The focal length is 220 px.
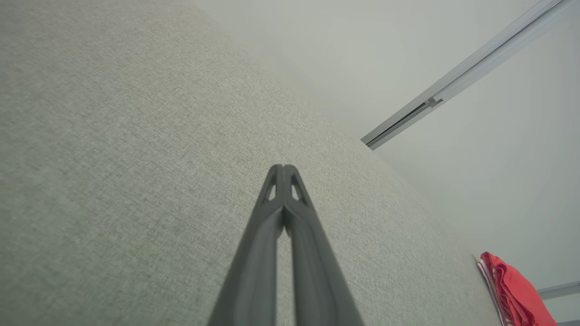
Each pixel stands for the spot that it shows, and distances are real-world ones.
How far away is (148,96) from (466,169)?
89.7 centimetres

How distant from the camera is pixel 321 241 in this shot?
0.068 metres

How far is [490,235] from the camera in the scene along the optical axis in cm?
83.5

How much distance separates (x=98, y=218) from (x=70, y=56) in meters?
0.138

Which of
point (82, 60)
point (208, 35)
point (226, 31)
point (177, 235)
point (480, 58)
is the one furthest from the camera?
point (480, 58)

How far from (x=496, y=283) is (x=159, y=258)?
1.836 ft

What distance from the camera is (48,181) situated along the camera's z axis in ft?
0.380

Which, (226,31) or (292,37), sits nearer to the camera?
(226,31)

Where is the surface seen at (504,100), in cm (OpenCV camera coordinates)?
(59.4, -15.5, 58.7)

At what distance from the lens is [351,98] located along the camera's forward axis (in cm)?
69.7

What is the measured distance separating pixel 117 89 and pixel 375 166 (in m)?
0.376

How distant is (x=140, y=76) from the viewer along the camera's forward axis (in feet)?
0.633

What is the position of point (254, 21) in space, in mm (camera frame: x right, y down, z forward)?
(-100, -398, 641)

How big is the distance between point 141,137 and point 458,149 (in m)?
0.844

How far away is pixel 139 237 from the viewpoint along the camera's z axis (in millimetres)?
127

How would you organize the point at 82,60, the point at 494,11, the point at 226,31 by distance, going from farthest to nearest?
the point at 494,11
the point at 226,31
the point at 82,60

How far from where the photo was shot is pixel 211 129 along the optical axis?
0.206 metres

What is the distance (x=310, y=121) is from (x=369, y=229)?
0.571 feet

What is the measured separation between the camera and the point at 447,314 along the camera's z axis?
0.260m

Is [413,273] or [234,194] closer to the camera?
[234,194]

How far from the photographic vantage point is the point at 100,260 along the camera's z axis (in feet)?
0.367

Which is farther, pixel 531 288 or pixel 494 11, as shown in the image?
pixel 494 11

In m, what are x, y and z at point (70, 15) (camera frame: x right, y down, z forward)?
(-0.200, -0.129, 0.189)
